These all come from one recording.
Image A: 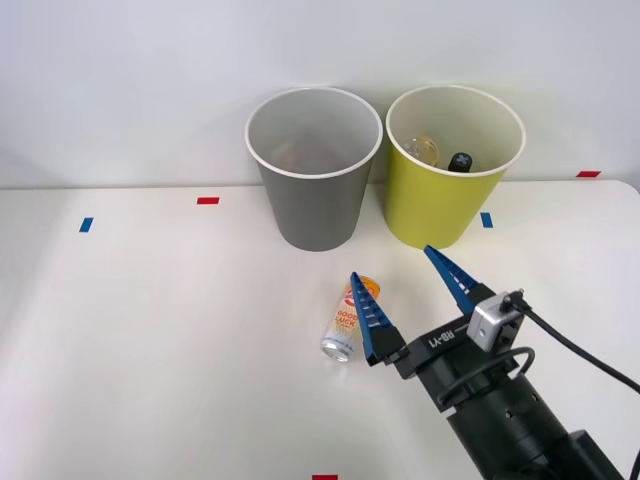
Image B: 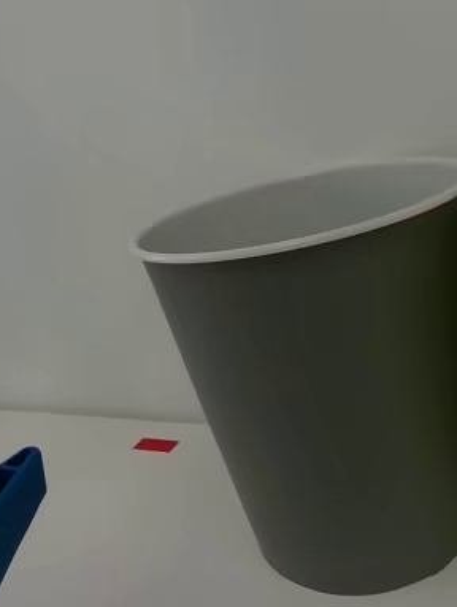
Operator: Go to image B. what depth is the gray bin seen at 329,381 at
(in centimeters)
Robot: The distance from the camera to the gray bin seen at 329,381 is 31.8 cm.
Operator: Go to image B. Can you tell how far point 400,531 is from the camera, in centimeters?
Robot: Measured from the camera, point 400,531 is 36.3 cm away.
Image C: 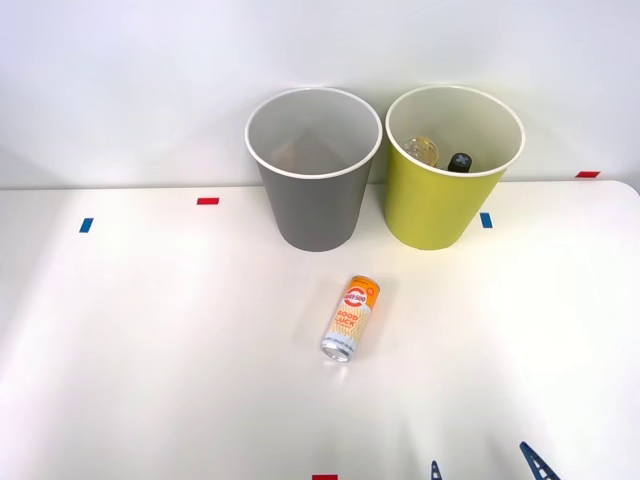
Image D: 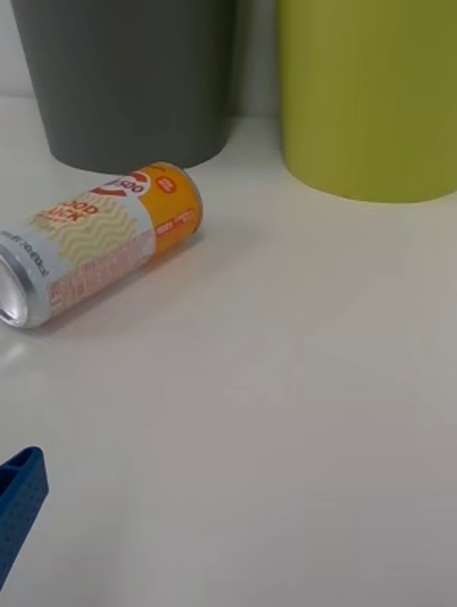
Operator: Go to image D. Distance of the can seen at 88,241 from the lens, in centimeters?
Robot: The camera sees the can seen at 88,241 at a depth of 33.7 cm.
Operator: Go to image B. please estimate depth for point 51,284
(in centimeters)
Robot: Measured from the camera, point 51,284 is 66.1 cm away.
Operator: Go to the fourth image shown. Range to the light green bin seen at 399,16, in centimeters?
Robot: The distance from the camera to the light green bin seen at 399,16 is 39.1 cm.
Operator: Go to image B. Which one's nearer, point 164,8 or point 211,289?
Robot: For point 164,8 versus point 211,289, closer to the camera is point 211,289.
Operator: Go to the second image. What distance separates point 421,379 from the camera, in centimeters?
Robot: Along the camera's viewing axis, point 421,379 is 32.8 cm out.
